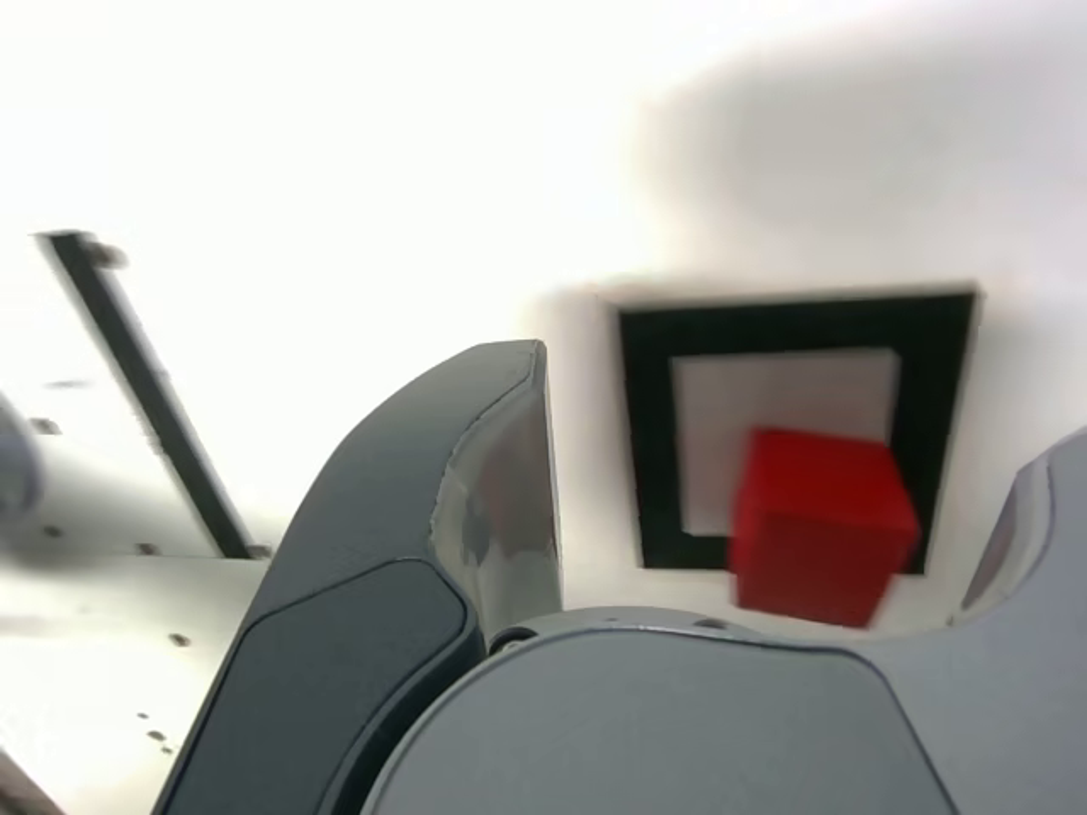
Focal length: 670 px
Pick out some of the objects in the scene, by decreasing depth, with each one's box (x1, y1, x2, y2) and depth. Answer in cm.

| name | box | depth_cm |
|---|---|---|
| black metal strip | [41, 233, 250, 559] | 22.5 |
| red cube | [730, 430, 919, 627] | 17.5 |

